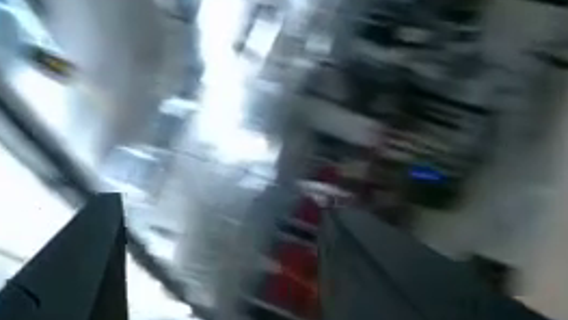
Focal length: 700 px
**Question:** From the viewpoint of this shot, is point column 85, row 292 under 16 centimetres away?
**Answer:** yes

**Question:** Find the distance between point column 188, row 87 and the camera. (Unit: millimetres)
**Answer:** approx. 4643 millimetres

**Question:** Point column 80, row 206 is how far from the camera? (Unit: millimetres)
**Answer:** approx. 3107 millimetres

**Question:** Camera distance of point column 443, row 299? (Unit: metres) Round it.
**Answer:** approx. 0.07 metres

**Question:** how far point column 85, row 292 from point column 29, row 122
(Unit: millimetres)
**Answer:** approx. 2422 millimetres

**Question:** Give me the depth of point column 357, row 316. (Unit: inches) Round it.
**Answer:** approx. 3 inches

